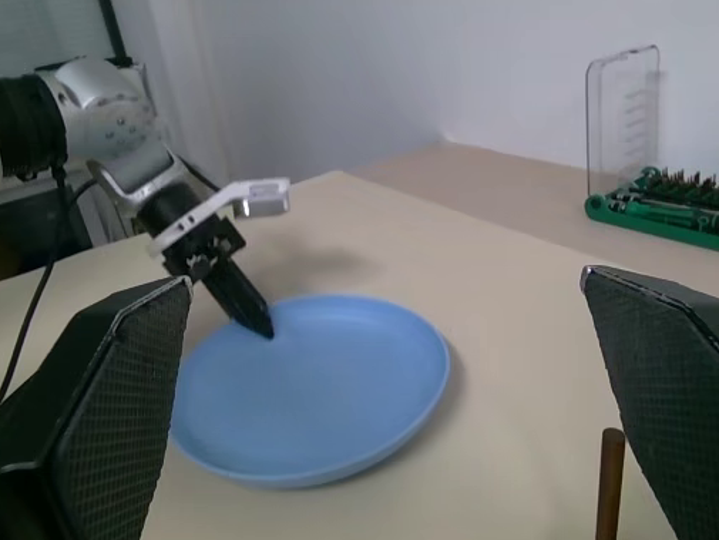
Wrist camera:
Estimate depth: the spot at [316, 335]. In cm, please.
44.4 centimetres
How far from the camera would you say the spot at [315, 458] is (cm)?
32.8 centimetres
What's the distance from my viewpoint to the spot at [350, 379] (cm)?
39.2 centimetres
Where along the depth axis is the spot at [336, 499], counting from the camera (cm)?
30.8 centimetres
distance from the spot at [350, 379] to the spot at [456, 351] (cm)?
8.0 centimetres
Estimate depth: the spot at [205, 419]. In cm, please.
36.6 centimetres
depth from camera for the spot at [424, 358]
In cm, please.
38.7 centimetres
